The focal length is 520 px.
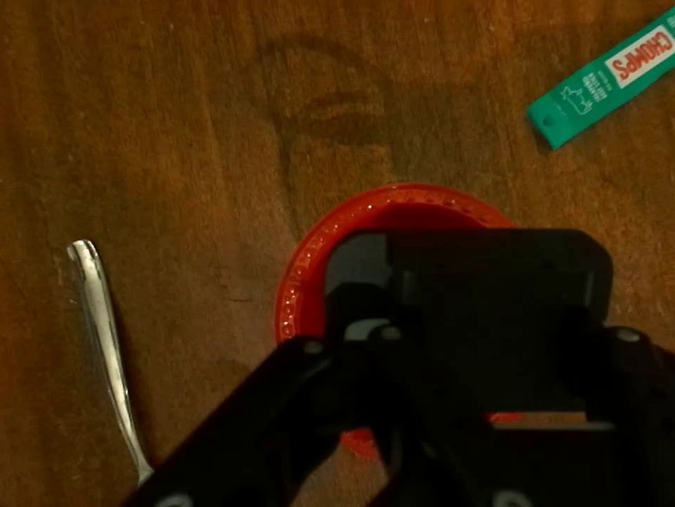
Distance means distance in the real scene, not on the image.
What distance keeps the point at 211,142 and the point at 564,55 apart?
0.777 ft

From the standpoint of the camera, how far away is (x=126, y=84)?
335 millimetres

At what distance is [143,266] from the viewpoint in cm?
32.7

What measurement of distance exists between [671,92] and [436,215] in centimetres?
19.4

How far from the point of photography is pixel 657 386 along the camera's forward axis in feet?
0.30

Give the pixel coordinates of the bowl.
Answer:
(288, 310)

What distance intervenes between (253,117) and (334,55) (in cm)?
6.5

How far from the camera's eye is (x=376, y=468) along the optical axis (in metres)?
0.32

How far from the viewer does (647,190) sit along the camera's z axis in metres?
0.32

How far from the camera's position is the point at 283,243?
326 millimetres

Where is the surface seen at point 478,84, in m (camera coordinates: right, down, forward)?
(0.092, -0.110, 0.330)

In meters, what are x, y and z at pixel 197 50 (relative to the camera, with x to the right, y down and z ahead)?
(-0.088, -0.129, 0.336)

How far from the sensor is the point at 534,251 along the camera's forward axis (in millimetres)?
146

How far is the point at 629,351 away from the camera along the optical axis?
0.367 ft

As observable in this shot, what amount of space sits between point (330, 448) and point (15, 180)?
30.1cm
